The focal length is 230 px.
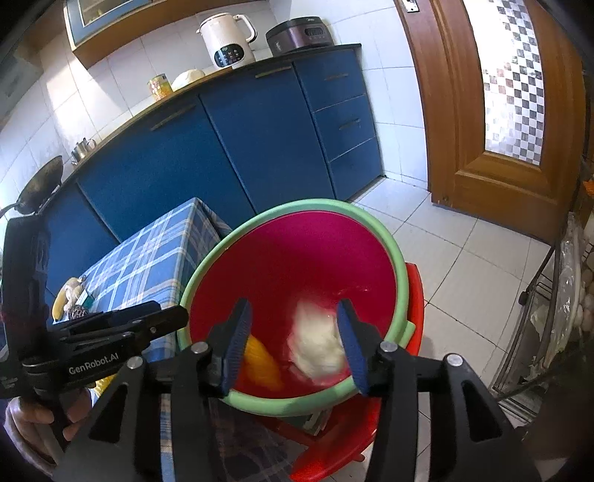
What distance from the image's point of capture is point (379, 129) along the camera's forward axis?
1039 millimetres

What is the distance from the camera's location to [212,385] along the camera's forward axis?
0.062m

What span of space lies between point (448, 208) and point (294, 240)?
3.116 ft

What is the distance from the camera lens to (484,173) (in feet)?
2.078

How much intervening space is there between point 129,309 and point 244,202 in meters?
0.679

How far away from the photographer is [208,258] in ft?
0.924

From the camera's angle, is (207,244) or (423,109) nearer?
(207,244)

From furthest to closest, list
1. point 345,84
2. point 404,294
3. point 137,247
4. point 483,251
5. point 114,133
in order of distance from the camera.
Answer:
point 345,84
point 483,251
point 114,133
point 137,247
point 404,294

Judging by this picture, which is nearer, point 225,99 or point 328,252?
point 328,252

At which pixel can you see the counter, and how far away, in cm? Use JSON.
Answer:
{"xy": [148, 251], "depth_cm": 33.7}

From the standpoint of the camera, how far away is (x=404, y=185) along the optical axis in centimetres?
112.8

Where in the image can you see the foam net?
[261, 361]

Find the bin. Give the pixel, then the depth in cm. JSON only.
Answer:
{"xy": [278, 260], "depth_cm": 33.5}

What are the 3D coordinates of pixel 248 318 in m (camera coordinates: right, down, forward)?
(-0.024, 0.038, 0.113)

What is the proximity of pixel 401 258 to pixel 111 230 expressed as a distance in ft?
2.545

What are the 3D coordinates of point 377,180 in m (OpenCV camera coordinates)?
(0.482, -0.382, 1.240)

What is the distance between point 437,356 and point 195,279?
66.5cm

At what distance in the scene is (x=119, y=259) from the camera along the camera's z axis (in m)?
0.374

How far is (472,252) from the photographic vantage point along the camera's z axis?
702 millimetres

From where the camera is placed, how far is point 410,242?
858mm

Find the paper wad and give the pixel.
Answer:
[315,344]
